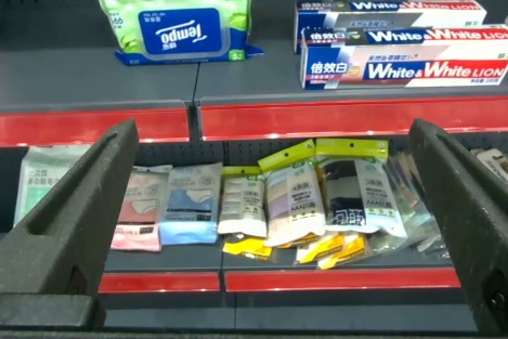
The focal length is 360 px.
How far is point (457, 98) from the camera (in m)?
0.38
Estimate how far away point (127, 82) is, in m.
0.43
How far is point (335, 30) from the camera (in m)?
0.38
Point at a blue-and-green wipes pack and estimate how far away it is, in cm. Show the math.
Pixel: (173, 9)
Endpoints: (109, 17), (251, 12)
Apparent size = √((251 − 109)² + (17 − 12)²) = 142 px
True size ≈ 16.4 cm
Distance from the camera = focal length × true size / apparent size = 360 × 16.4 / 142 = 41.6 cm
